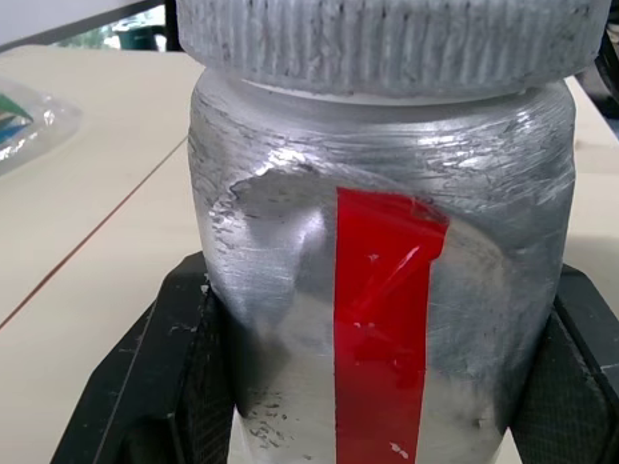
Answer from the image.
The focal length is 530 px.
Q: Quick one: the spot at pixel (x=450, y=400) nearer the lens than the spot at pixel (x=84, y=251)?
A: yes
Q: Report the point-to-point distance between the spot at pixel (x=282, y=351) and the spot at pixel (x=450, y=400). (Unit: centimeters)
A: 2.3cm
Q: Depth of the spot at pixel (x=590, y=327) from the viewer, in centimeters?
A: 6.6cm
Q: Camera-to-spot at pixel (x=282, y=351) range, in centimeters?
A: 6.8cm
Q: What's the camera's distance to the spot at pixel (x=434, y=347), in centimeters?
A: 6.3cm
